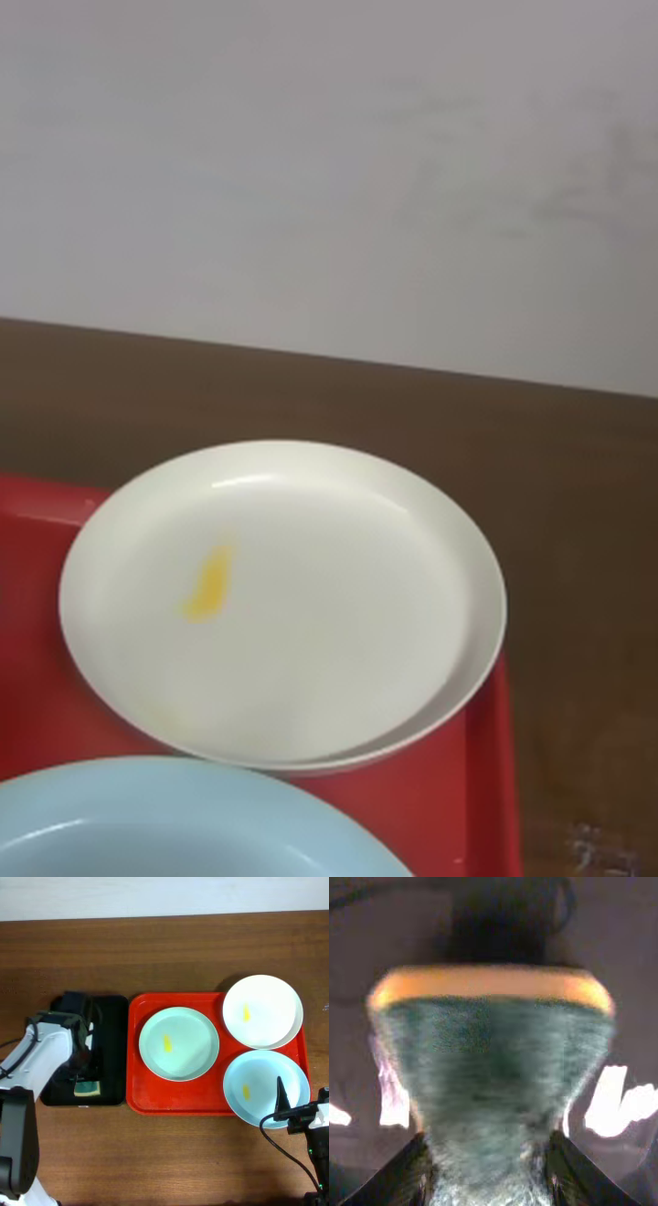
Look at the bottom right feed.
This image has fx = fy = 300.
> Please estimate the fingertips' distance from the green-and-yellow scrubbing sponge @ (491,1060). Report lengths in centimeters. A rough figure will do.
approx. 4 centimeters
